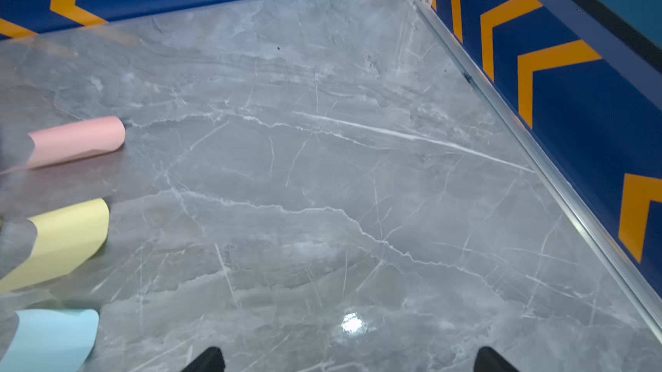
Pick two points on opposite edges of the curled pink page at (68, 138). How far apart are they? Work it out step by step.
Physical size ≈ 3.2 cm
Edges: (65, 124), (73, 160)
Size in pixels = √((73 - 65)² + (160 - 124)²) = 37 px
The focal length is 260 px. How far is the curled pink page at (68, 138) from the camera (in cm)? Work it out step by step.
Distance = focal length · physical size / size in pixels = 260 · 3.2 / 37 = 22.5 cm
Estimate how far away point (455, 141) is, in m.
0.251
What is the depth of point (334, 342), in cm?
17.5
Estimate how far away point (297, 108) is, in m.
0.264
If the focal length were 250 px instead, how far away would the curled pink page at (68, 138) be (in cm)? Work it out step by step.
Distance = focal length · physical size / size in pixels = 250 · 3.2 / 37 = 21.6 cm
